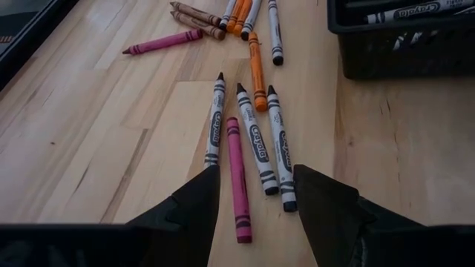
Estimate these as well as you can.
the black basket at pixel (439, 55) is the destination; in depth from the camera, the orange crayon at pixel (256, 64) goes closer
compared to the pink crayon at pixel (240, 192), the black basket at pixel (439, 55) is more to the right in this shot.
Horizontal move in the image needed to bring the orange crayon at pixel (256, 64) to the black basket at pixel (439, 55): right.
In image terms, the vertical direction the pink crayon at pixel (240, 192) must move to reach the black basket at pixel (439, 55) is up.
